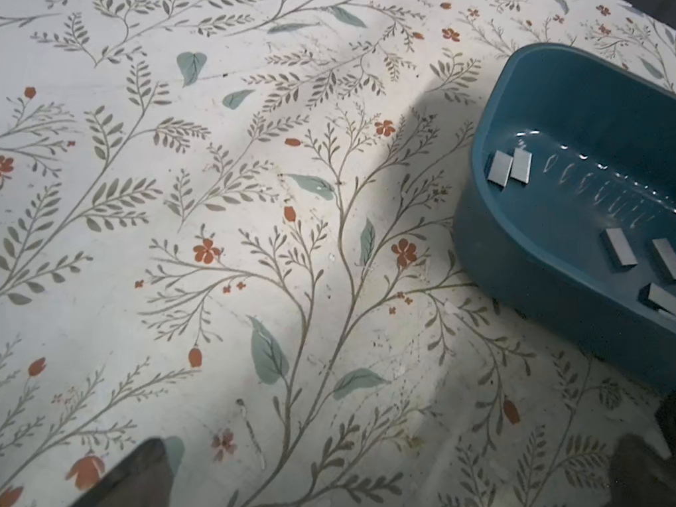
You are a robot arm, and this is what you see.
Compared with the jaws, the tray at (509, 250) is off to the right.
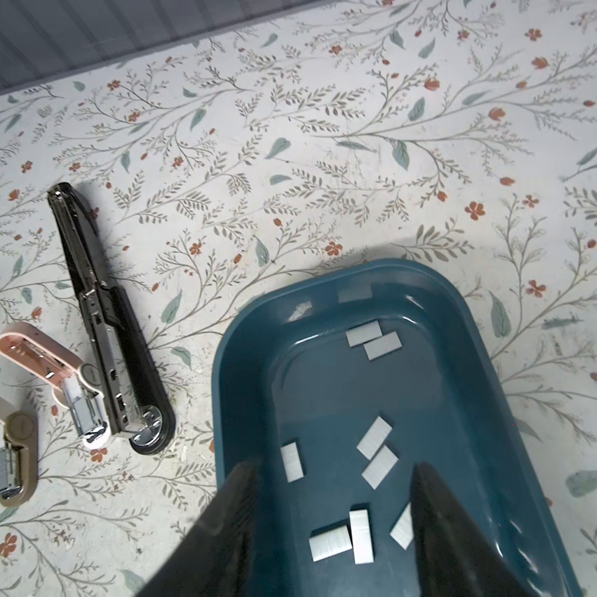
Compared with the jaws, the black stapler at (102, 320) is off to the left.
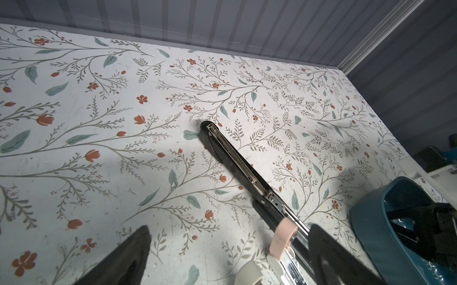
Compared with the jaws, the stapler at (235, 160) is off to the right.
